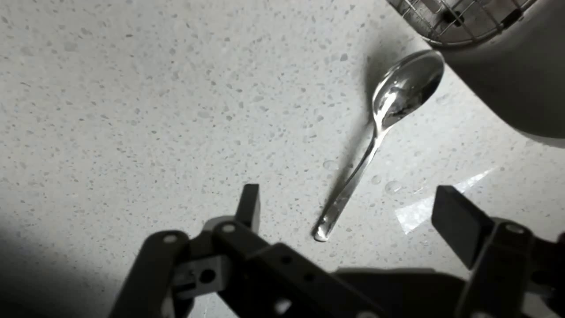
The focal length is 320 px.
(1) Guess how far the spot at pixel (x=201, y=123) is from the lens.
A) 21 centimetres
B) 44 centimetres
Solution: A)
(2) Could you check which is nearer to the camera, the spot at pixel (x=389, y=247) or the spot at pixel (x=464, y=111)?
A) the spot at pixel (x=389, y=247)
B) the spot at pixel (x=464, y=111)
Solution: B)
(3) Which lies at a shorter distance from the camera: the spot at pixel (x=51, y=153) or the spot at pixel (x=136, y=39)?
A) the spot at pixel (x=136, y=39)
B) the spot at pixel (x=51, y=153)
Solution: A)
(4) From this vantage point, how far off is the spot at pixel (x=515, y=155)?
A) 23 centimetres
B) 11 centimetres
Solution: A)
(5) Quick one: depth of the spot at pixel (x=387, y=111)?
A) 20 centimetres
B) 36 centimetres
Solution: A)
